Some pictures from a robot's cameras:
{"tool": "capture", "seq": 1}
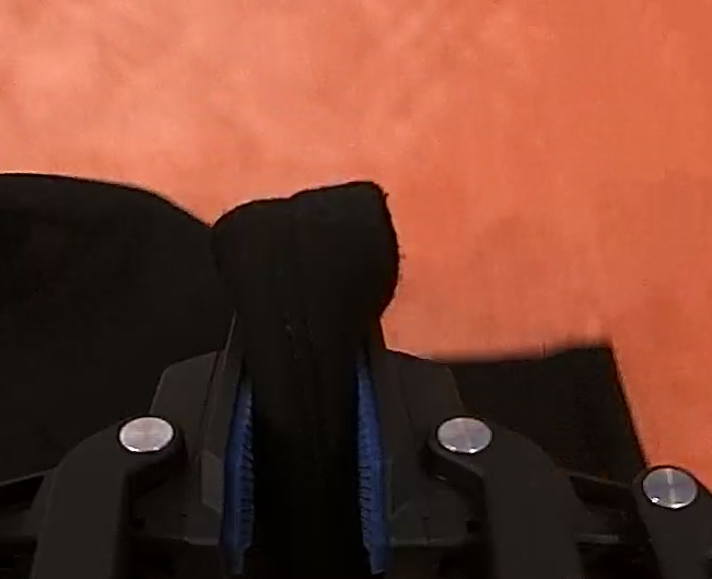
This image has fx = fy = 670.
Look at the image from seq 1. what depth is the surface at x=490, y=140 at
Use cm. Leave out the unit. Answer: 27.8
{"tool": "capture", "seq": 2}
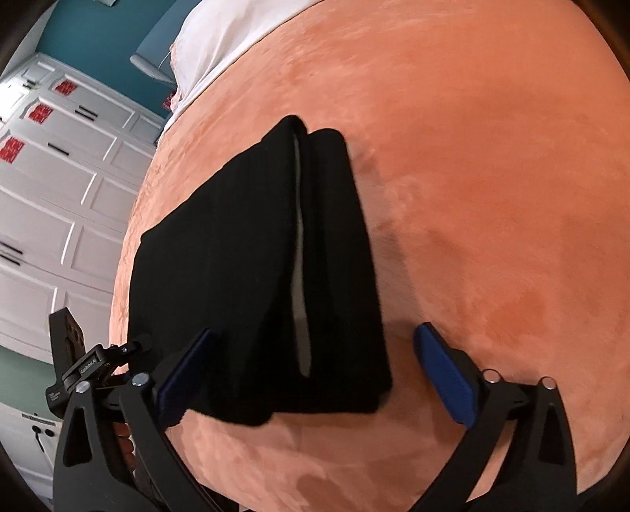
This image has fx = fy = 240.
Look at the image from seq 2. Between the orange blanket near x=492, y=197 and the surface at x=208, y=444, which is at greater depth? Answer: surface at x=208, y=444
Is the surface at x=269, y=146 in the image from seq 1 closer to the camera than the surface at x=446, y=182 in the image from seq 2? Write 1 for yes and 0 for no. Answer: 0
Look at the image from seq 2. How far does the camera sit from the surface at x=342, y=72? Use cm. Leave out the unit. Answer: 20.9
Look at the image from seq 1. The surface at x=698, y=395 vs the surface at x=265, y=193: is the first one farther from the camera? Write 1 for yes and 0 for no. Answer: 0
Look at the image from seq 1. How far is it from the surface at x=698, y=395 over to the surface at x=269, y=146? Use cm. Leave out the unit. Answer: 20.2
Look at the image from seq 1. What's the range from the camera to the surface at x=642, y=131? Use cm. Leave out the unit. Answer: 27.3
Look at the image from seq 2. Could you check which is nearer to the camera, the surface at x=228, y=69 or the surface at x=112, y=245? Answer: surface at x=228, y=69
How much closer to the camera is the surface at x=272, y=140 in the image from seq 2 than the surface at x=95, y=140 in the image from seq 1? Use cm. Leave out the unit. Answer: 14.4
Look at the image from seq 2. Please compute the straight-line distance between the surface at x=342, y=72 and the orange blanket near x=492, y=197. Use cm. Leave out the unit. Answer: 21.4
